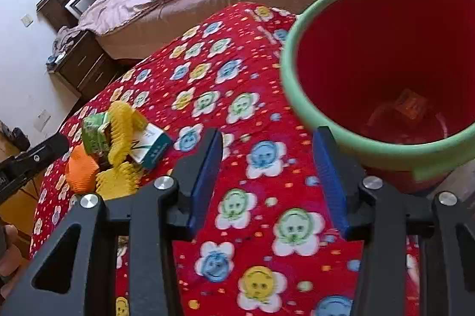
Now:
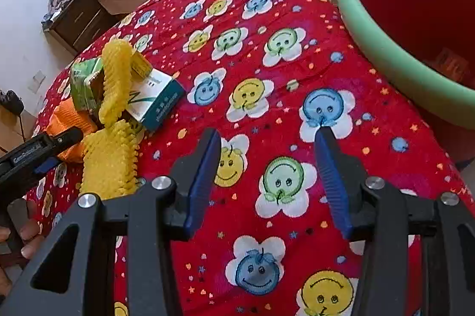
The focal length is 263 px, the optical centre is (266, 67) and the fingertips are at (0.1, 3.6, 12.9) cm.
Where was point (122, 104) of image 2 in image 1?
[126, 150]
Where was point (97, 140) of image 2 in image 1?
[107, 176]
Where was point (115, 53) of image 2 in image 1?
[119, 113]
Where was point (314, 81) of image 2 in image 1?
[259, 135]
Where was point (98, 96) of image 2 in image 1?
[108, 142]
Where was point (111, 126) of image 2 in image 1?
[118, 166]
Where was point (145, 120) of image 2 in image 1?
[143, 162]
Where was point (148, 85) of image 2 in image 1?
[145, 135]
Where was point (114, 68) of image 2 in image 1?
[119, 124]
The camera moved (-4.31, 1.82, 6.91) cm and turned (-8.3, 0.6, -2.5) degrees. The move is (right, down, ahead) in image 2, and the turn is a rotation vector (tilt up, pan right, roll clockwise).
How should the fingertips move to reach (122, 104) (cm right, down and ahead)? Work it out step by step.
Same point in image 1: (126, 150)
Lens distortion: too large to triangulate
Depth by eye ≈ 20.4 cm
Right of the camera ≈ -12.6 cm
Down from the camera ≈ 3.3 cm
From the fingertips = (right, down, depth) − fingertips = (-12.6, 3.3, 20.4) − (0.1, 3.6, 12.9) = (-12.7, -0.3, 7.5) cm
Would the fingertips close on that exact spot? no
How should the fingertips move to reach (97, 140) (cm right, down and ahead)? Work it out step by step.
Same point in image 1: (107, 176)
Lens distortion: too large to triangulate
Depth by eye ≈ 19.9 cm
Right of the camera ≈ -15.5 cm
Down from the camera ≈ 6.7 cm
From the fingertips = (right, down, depth) − fingertips = (-15.5, 6.7, 19.9) − (0.1, 3.6, 12.9) = (-15.6, 3.1, 7.0) cm
Would the fingertips close on that exact spot? no
